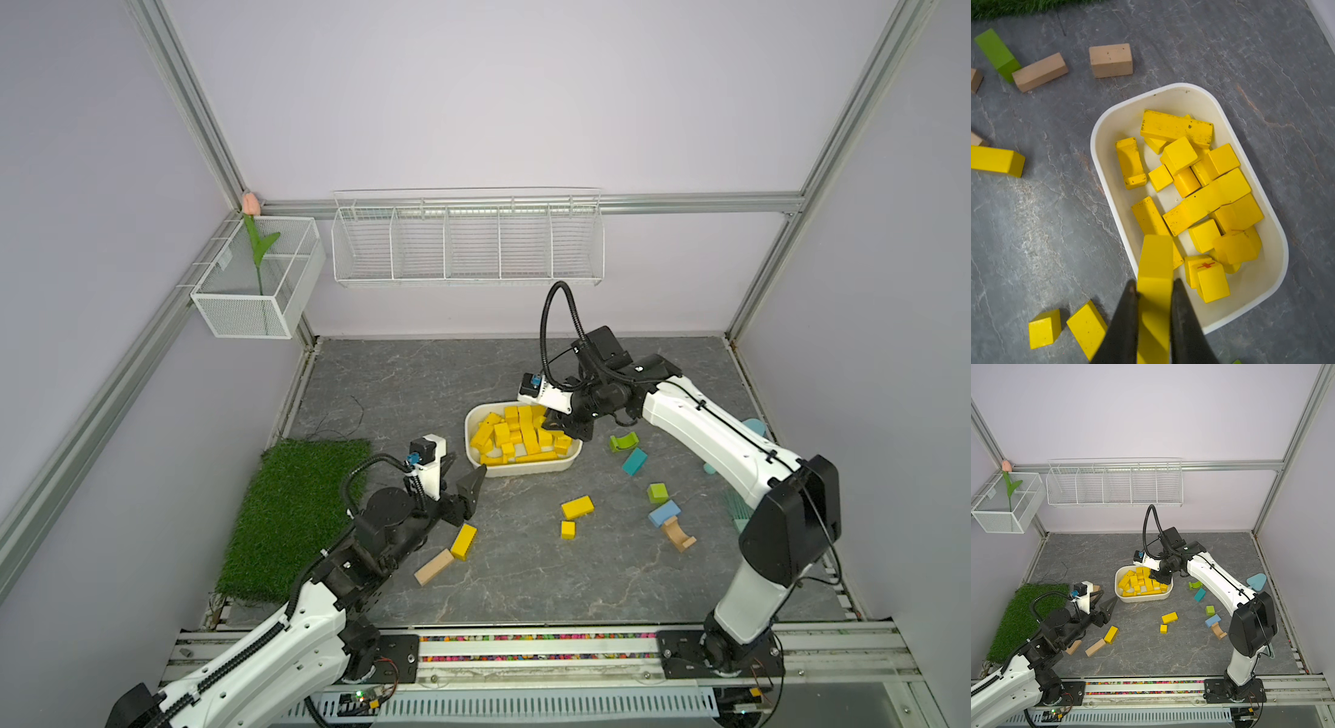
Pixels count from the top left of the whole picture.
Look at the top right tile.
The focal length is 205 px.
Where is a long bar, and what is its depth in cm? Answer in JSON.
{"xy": [993, 161], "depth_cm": 25.8}
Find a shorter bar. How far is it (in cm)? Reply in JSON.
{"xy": [1087, 328], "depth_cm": 23.8}
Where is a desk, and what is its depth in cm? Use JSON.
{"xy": [1015, 236], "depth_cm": 26.7}
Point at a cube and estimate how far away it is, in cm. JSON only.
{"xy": [1044, 328], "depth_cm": 22.6}
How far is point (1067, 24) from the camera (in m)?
0.336
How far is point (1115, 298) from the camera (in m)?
0.259
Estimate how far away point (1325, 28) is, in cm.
35.9
